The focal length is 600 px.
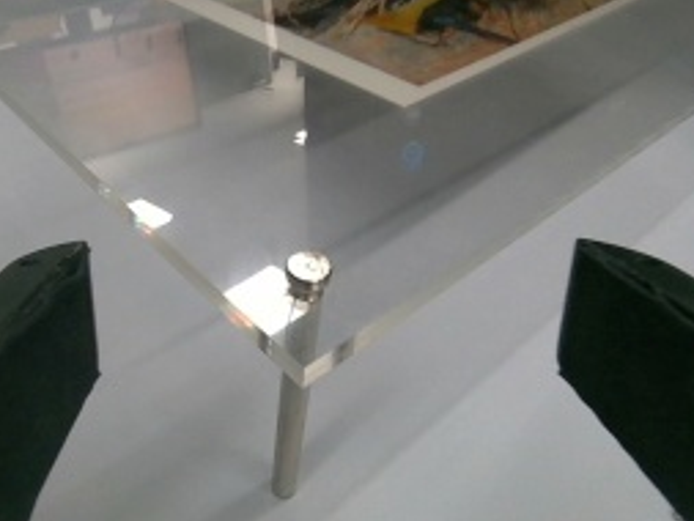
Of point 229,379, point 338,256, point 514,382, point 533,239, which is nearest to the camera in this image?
point 338,256

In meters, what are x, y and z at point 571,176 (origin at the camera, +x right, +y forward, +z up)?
(0.050, 0.142, 0.019)

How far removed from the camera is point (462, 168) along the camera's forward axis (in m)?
0.140

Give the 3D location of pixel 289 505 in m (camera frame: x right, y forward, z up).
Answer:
(-0.014, 0.143, -0.058)

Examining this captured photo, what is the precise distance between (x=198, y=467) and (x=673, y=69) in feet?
0.601

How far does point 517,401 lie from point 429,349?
0.028 meters

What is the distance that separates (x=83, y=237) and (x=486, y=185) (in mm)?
116

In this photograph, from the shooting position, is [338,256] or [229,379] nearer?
[338,256]

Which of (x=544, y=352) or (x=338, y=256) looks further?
(x=544, y=352)

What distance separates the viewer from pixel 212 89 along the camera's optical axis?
15.9 centimetres

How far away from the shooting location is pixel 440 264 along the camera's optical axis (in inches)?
4.46

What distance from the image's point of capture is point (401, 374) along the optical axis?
0.174 meters

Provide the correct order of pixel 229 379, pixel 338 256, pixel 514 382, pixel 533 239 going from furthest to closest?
pixel 533 239, pixel 514 382, pixel 229 379, pixel 338 256

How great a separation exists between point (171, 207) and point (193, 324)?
0.185 feet

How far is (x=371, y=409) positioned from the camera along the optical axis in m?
0.165

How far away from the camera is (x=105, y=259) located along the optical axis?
16.9 cm

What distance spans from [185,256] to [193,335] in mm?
62

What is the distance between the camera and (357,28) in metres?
0.204

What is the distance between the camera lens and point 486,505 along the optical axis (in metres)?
0.157

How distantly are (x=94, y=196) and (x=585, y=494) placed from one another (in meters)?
0.165

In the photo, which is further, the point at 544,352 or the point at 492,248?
the point at 544,352

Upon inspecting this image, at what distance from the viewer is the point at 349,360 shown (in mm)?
172

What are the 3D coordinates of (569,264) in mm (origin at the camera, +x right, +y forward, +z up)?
(77, 221, -1)
